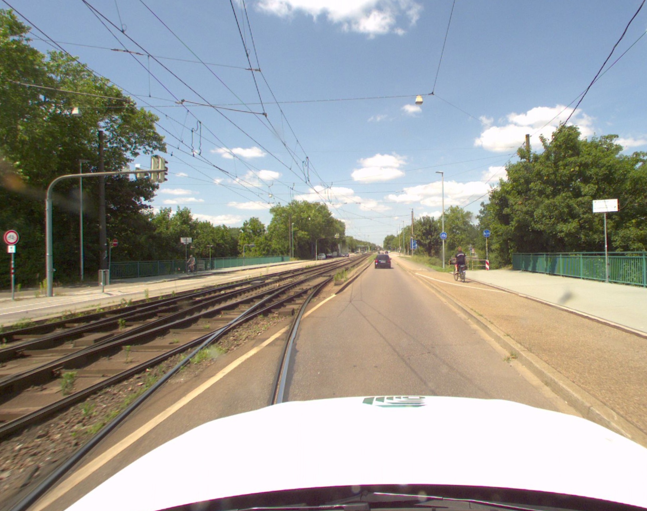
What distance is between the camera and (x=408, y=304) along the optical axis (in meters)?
11.2

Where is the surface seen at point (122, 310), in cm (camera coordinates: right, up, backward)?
(-587, -162, -1291)

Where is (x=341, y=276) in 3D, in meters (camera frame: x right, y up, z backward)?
(1.31, -1.22, -23.48)

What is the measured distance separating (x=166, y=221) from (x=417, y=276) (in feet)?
98.5

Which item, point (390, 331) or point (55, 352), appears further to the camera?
point (55, 352)

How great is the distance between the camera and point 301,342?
21.6ft

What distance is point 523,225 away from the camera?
2426cm

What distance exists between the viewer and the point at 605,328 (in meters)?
6.55

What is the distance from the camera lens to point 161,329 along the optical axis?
909 cm

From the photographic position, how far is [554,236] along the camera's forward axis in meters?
22.9

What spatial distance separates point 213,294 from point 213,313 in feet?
13.8

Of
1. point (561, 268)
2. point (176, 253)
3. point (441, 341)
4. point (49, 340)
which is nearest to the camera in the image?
point (441, 341)

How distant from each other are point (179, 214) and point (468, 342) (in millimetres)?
42111

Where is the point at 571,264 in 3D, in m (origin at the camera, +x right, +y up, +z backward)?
(12.88, -0.47, -17.98)

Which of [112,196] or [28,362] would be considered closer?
[28,362]

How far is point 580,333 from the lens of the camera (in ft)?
20.0

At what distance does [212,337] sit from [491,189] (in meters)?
25.1

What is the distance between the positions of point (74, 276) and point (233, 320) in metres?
26.8

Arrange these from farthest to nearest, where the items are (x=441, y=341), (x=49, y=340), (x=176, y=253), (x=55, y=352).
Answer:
(x=176, y=253)
(x=49, y=340)
(x=55, y=352)
(x=441, y=341)

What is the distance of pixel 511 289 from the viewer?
14.6m

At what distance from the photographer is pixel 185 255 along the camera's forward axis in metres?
44.4

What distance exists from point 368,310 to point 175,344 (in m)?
4.59

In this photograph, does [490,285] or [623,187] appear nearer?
[490,285]
